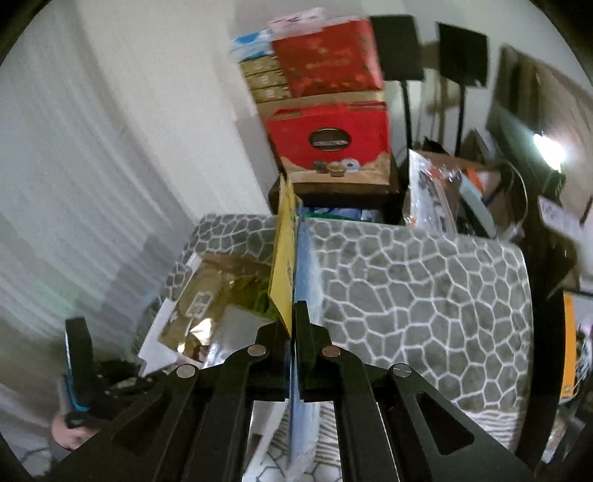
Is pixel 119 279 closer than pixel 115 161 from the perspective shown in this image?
No

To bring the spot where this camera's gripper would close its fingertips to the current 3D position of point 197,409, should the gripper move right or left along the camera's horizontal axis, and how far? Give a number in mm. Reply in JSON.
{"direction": "left", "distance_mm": 33}

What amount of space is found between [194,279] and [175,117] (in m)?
0.334

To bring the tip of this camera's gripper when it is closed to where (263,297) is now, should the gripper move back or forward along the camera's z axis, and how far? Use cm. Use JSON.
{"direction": "forward", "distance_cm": 12.5}

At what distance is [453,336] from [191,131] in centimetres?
57.5

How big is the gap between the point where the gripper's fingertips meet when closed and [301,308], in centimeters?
1.9

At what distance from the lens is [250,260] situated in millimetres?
269

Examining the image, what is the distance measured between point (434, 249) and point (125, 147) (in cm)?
56.5

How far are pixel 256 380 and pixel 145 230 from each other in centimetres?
55.7

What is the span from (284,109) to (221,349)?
645mm

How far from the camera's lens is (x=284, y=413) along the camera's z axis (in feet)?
0.635

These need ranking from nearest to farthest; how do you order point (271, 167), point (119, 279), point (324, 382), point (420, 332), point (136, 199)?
1. point (324, 382)
2. point (420, 332)
3. point (136, 199)
4. point (119, 279)
5. point (271, 167)

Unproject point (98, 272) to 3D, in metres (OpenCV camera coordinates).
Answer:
(-0.480, 0.067, 0.413)

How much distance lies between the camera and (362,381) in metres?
0.061

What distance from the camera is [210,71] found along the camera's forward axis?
15.43 inches

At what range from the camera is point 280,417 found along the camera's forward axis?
7.40 inches

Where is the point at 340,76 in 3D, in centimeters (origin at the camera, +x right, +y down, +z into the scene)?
(13.3, -45.5, 47.7)

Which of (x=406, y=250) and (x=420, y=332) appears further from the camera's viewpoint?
(x=406, y=250)

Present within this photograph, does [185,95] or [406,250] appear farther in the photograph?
[185,95]

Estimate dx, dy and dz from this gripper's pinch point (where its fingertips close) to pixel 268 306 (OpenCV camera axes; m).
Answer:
(-0.027, 0.032, 0.121)

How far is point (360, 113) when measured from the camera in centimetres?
47.4

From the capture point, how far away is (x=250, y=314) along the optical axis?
225mm

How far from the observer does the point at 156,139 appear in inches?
13.41

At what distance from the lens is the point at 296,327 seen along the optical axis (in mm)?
97

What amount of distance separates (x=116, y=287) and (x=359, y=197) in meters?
0.740

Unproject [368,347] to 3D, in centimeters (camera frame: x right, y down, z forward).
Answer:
(8.6, 11.3, 22.5)

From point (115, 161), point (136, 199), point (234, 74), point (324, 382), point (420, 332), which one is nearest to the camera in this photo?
point (324, 382)
